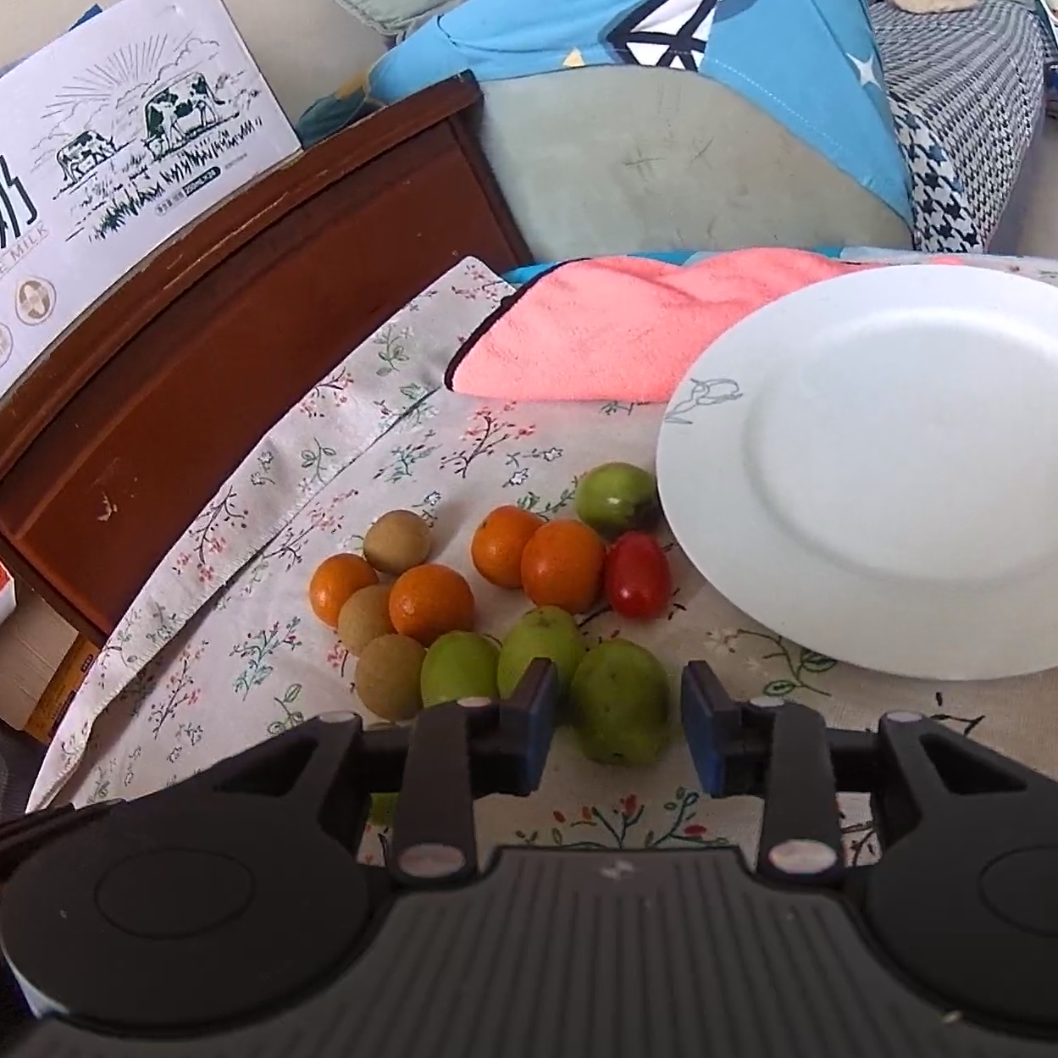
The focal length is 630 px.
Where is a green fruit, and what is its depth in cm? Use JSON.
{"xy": [617, 497], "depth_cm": 22.1}
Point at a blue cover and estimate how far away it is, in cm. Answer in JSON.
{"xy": [782, 31], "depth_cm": 26.3}
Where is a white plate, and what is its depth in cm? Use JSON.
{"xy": [922, 471], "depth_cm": 19.6}
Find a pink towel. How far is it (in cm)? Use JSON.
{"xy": [598, 329], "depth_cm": 31.0}
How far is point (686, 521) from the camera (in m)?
0.205
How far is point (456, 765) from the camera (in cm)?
7.6
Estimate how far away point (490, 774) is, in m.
0.092
